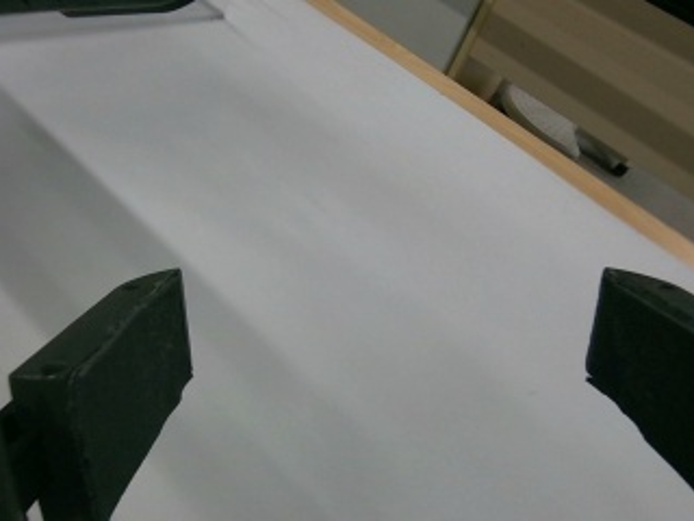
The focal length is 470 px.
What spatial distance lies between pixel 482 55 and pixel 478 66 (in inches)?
5.89

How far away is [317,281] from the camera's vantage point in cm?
23.5

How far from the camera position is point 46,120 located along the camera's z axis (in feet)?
0.813

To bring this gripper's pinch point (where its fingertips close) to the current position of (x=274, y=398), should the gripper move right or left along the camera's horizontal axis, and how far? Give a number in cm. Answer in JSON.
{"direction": "left", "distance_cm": 3.8}

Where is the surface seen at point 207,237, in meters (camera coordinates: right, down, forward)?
(-0.068, -0.011, 0.231)

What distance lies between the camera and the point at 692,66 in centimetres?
111.5

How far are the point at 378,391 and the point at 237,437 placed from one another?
0.207 ft

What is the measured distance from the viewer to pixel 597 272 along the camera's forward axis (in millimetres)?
318

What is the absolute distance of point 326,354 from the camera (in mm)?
208

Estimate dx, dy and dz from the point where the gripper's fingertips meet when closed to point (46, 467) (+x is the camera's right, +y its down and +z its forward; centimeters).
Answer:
(-4.9, 1.9, -5.0)

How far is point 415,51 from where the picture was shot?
1.488 m

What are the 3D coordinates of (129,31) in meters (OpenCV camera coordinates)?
(-0.154, -0.162, 0.332)

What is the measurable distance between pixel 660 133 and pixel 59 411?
1.487m

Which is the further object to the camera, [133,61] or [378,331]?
[133,61]

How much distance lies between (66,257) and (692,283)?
406mm

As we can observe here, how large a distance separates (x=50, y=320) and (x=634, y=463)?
26.4cm

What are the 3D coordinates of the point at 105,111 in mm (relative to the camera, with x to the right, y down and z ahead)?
(-138, -85, 267)

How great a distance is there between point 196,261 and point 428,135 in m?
0.224

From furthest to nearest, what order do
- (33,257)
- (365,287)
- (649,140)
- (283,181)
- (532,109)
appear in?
(532,109)
(649,140)
(283,181)
(365,287)
(33,257)

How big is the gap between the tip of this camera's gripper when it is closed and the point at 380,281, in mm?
137

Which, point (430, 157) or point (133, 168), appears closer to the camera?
point (133, 168)

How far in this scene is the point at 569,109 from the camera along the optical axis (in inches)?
52.52

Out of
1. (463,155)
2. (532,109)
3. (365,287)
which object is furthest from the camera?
(532,109)

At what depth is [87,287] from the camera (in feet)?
0.631

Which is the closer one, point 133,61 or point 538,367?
point 538,367

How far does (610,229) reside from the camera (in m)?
0.362

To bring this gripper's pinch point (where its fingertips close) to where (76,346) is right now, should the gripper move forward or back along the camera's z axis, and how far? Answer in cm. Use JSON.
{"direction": "back", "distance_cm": 4.5}
